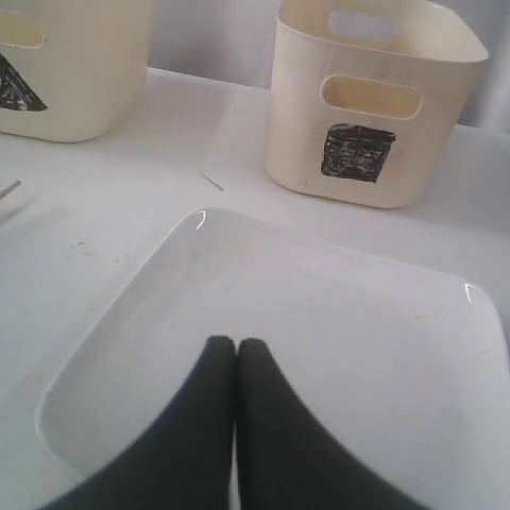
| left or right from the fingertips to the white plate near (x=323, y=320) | Right. |
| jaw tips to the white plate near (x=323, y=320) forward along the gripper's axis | 22 cm. |
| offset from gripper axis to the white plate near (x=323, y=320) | 6 cm to the right, 11 cm down. |
